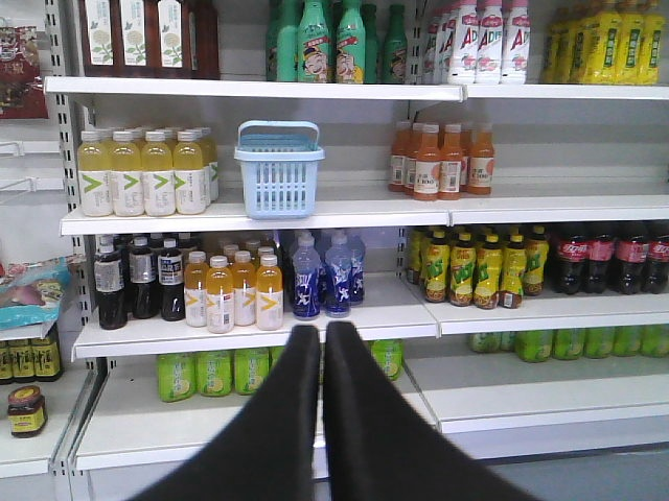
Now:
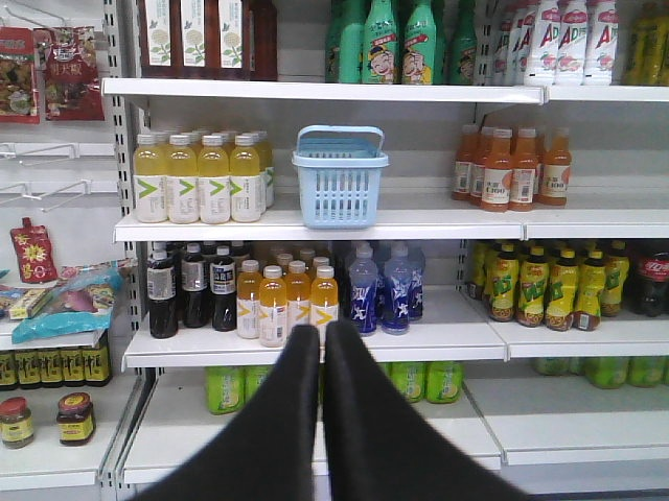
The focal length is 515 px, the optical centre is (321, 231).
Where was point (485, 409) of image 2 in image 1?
[423, 385]
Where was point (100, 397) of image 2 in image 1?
[52, 390]
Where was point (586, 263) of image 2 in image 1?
[509, 246]
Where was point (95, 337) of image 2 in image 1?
[44, 329]
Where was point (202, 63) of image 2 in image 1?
[143, 62]
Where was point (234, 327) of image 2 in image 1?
[183, 316]
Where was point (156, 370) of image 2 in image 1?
[107, 362]
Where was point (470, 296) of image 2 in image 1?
[409, 282]
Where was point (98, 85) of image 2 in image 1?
[41, 83]
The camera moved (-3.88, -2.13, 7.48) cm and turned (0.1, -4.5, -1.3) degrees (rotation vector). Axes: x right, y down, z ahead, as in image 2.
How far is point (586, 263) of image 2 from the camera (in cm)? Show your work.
Match in image 1: (509, 246)
Lens distortion: small
Corrected for the turn = (509, 246) rotated by (-0.1, 4.5, 1.3) degrees = (556, 252)
Shift in x = 556 - 586 = -30 px
Pixels from centre = 556 - 321 = 235 px
Depth = (focal length * move right - pixels from centre * move ahead) / shift = (515 * (-3.88) - 235 * 7.48) / (-30) = (-1998.2 - 1757.8) / (-30) = -3756 / (-30) = 125.2 cm
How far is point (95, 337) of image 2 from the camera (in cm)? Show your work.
Match in image 1: (44, 329)
Lens distortion: small
Corrected for the turn = (44, 329) rotated by (-0.1, 4.5, 1.3) degrees = (92, 321)
Shift in y = 321 - 337 = -16 px
Pixels from centre = 321 - 231 = 90 px
Depth = (focal length * move down - pixels from centre * move ahead) / shift = (515 * (-2.13) - 90 * 7.48) / (-16) = (-1096.95 - 673.2) / (-16) = -1770.15 / (-16) = 110.6 cm
